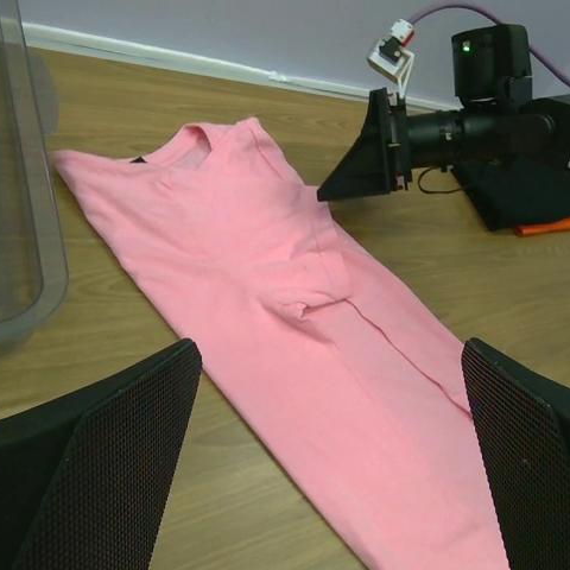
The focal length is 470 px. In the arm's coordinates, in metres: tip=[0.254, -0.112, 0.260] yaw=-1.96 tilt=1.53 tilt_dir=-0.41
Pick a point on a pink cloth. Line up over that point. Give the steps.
Pink cloth: at (324, 350)
Going straight down, the gripper lands at: (193, 503)
Error right in the image ≈ 0.097 m
Error up in the image ≈ 0.147 m
Image right, in the arm's axes = (cos(yaw), sin(yaw)) = (cos(-1.96), sin(-1.96)) = (-0.379, -0.925)
Image up, in the arm's axes = (-sin(yaw), cos(yaw)) = (0.925, -0.379)
Move = error right × image right + error up × image up = 0.097 × (-0.379, -0.925) + 0.147 × (0.925, -0.379) = (0.099, -0.145) m
Goal = tip + move = (0.254, -0.112) + (0.099, -0.145) = (0.353, -0.257) m
Distance to move = √(0.099² + (-0.145)²) = 0.176 m
Lined up already (within 0.02 m)? 0.176 ≥ 0.02, so no
